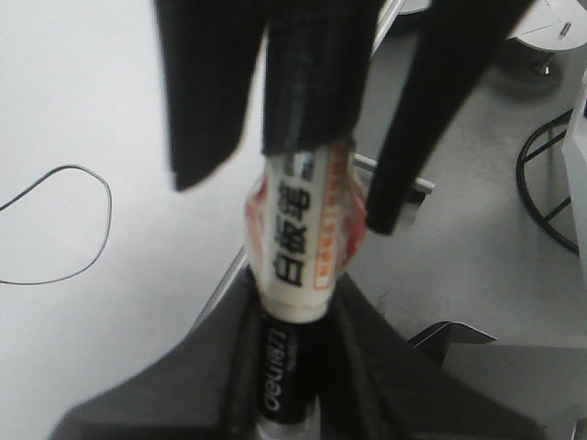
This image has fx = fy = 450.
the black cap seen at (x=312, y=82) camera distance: 7 cm
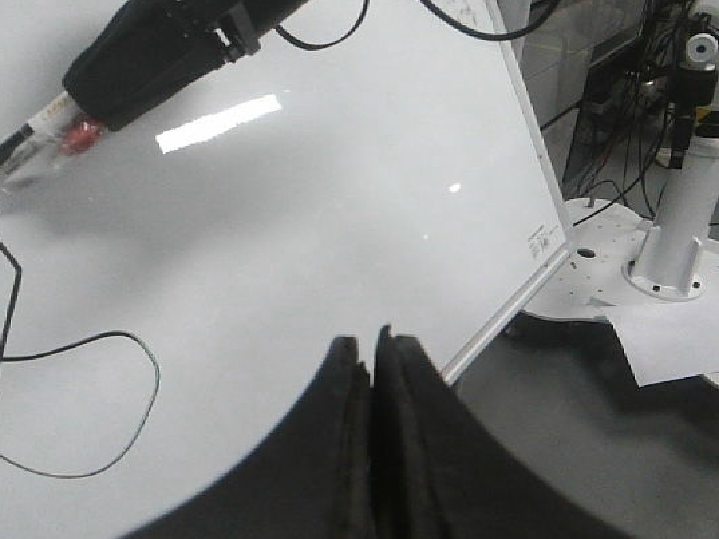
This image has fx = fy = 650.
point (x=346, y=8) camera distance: 56 cm
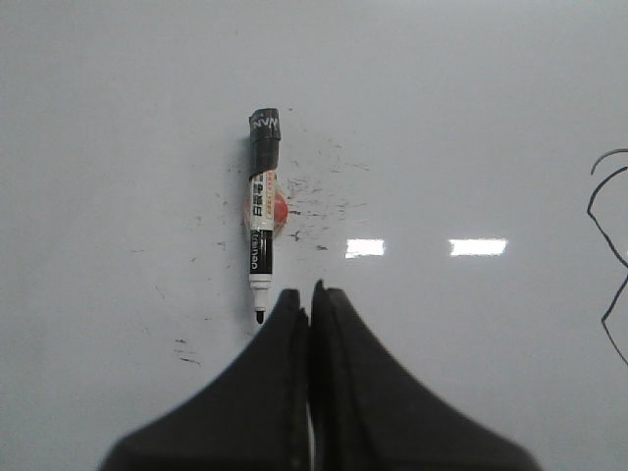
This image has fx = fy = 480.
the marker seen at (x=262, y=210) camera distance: 31 cm
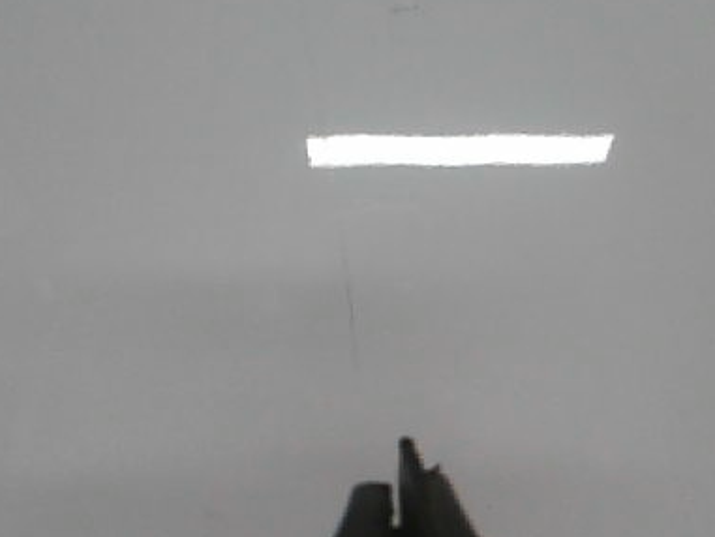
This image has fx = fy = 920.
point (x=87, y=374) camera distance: 32 cm
